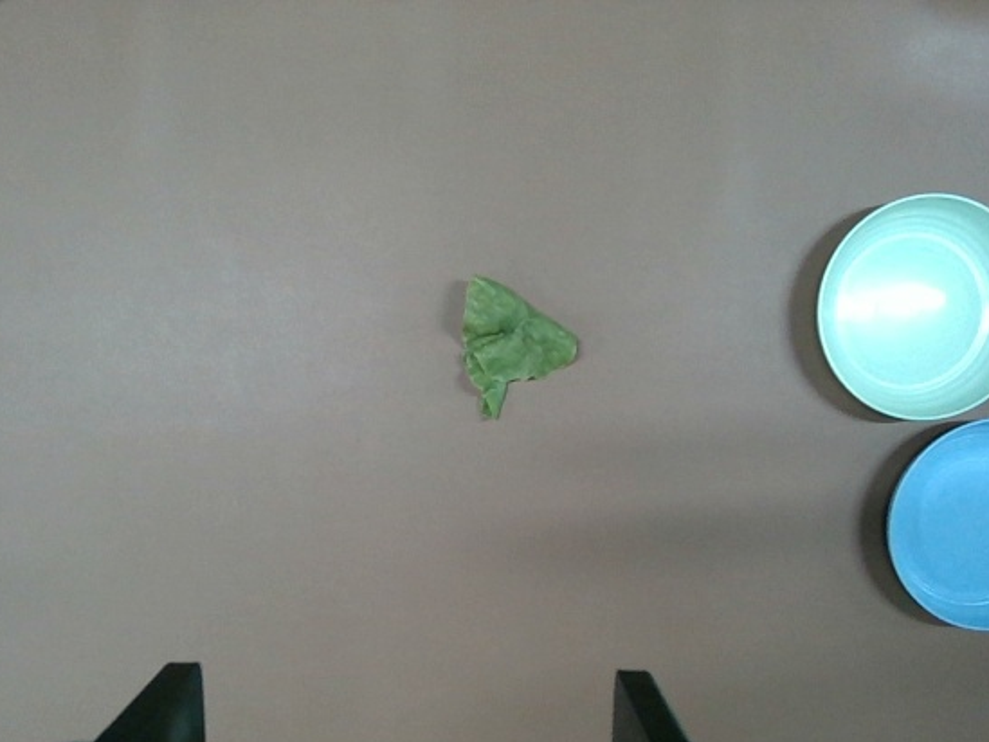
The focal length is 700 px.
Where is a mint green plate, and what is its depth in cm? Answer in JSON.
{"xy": [925, 305], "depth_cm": 63.1}
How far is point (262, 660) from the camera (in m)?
0.66
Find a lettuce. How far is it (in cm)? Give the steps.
Location: (514, 343)
Edge pixels: (465, 288), (532, 379)
Apparent size = √((532 - 465)² + (379 - 288)²) = 113 px
True size ≈ 10.1 cm
Distance from the camera = focal length × true size / apparent size = 700 × 10.1 / 113 = 62.6 cm
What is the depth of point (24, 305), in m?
0.62
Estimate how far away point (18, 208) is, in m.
0.62
